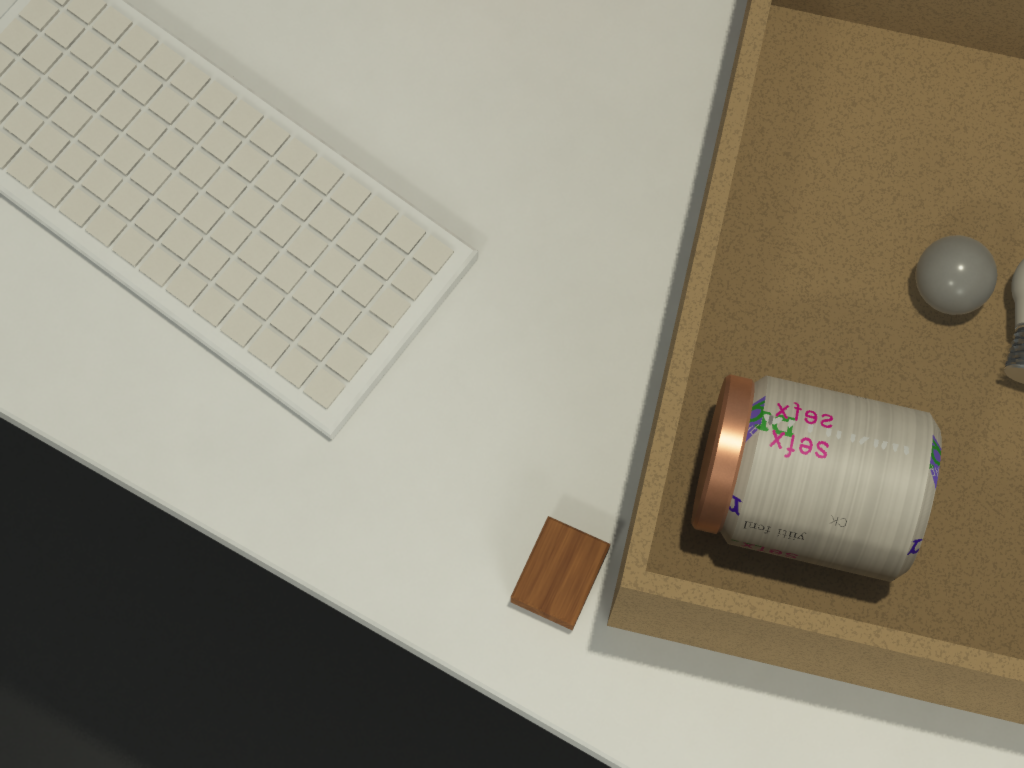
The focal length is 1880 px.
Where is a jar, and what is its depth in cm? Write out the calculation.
Position in the image: (818, 476)
Endpoints: (705, 450), (932, 502)
Span in the image = sqrt((932 - 705)^2 + (502 - 450)^2) = 233 px
Actual span: about 11.3 cm
Depth = focal length * actual span / span in the image = 1880 * 11.3 / 233 = 91.2 cm
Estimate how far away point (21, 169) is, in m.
1.03
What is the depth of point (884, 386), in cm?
101.6
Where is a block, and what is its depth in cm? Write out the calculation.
Position in the image: (560, 573)
Endpoints: (540, 615), (579, 530)
Span in the image = sqrt((579 - 540)^2 + (615 - 530)^2) = 94 px
Actual span: about 4.8 cm
Depth = focal length * actual span / span in the image = 1880 * 4.8 / 94 = 96.0 cm
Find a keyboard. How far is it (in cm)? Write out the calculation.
Position in the image: (215, 204)
Endpoints: (127, 287), (266, 100)
Span in the image = sqrt((266 - 127)^2 + (287 - 100)^2) = 233 px
Actual span: about 13.1 cm
Depth = focal length * actual span / span in the image = 1880 * 13.1 / 233 = 105.7 cm
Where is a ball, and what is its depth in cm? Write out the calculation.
Position in the image: (956, 274)
Endpoints: (915, 275), (996, 275)
Span in the image = 996 - 915 = 81 px
Actual span: about 4.2 cm
Depth = focal length * actual span / span in the image = 1880 * 4.2 / 81 = 97.5 cm
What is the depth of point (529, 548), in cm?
99.4
